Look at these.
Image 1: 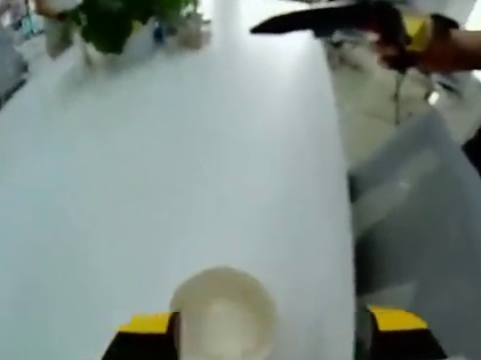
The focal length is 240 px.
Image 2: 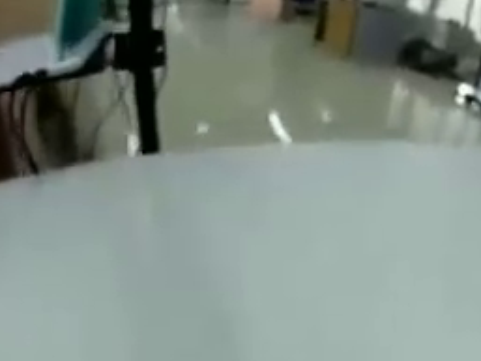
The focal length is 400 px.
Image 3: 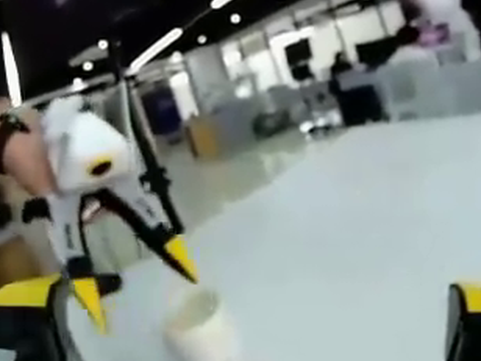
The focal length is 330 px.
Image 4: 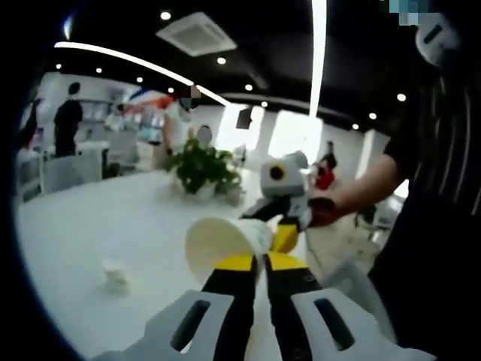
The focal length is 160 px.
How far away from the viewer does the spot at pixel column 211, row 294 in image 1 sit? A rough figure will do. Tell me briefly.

It's roughly 15 cm from the lens.

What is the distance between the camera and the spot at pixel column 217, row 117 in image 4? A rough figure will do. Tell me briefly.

Close to 557 cm.

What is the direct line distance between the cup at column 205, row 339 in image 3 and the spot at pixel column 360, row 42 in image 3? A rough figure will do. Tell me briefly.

I get 579 cm.

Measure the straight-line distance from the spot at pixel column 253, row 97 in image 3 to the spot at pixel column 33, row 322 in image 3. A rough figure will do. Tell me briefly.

Approximately 564 cm.

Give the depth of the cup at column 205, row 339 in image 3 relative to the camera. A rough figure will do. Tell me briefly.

Approximately 29 cm.

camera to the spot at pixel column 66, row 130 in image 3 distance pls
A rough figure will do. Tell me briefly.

Its depth is about 26 cm.

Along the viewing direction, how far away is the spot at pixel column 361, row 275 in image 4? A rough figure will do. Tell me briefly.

27 cm from the camera.

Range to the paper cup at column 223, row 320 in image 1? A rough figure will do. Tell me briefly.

It's about 14 cm away.

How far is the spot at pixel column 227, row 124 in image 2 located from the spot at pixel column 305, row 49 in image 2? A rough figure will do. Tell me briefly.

approx 260 cm

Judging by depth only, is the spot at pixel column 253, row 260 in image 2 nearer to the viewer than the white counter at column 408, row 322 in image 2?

no

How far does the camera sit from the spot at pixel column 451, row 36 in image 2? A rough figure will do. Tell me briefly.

437 cm.

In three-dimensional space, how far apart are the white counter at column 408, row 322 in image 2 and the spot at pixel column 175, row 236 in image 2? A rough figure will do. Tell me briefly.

Just about 24 cm.

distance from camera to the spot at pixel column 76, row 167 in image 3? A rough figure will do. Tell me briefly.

26 cm from the camera.

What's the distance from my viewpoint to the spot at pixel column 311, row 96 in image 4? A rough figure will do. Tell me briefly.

Around 365 cm.

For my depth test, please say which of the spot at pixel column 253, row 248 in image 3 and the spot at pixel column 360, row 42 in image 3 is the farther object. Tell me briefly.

The more distant is the spot at pixel column 360, row 42 in image 3.

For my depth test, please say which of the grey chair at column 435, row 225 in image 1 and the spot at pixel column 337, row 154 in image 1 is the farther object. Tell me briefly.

The spot at pixel column 337, row 154 in image 1 sits farther back.

